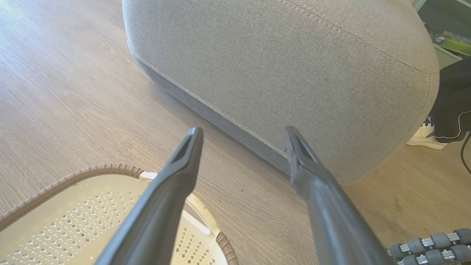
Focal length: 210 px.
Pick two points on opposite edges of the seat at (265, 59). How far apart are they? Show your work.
True size: about 54.4 cm
Opposite edges: (126, 32), (436, 93)
Apparent size = sqrt((436 - 126)^2 + (93 - 32)^2) = 316 px
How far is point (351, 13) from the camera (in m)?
0.269
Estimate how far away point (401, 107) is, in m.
0.264
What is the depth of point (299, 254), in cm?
38.1
